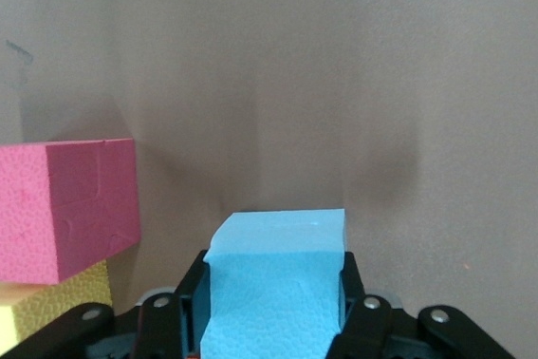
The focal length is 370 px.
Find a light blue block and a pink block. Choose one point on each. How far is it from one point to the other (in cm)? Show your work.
Light blue block: pixel (275, 263), depth ≈ 14.1 cm
Pink block: pixel (64, 197), depth ≈ 15.8 cm
Difference across the image ≈ 9.5 cm
Depth difference = 15.8 − 14.1 = 1.7 cm
Straight-line distance = √(difference across the image² + depth difference²) = √(9.5² + 1.7²) = 9.7 cm
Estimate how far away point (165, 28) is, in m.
0.200
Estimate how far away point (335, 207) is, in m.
0.193
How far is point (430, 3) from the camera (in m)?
0.178
